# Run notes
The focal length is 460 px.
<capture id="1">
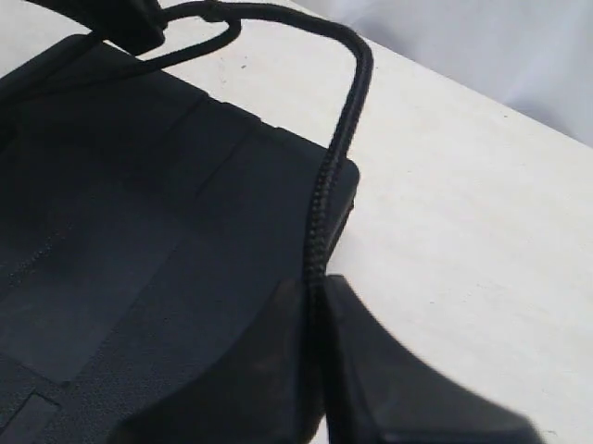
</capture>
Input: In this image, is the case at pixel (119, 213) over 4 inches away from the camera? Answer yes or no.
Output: yes
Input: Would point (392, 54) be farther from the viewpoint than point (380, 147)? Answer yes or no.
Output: yes
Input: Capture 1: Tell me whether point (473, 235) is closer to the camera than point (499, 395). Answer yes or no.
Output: no
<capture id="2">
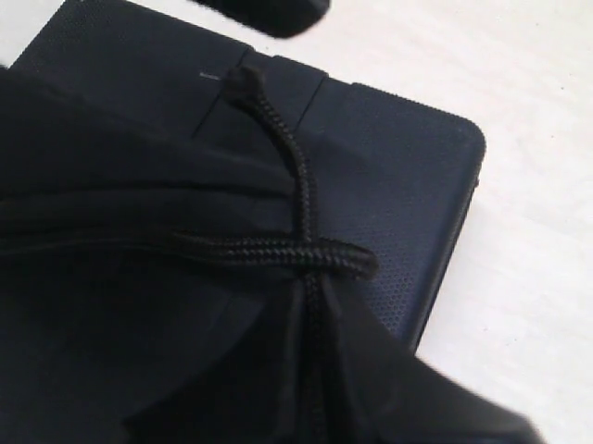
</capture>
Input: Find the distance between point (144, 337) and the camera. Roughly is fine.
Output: 6 inches
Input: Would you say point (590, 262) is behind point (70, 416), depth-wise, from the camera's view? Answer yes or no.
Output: yes
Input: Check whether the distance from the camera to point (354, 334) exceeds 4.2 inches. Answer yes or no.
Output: no
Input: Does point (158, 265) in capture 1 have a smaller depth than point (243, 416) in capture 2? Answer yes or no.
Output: no
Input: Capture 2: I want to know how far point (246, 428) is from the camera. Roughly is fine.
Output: 2 inches
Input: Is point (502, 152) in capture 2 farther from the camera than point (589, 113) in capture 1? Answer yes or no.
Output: no
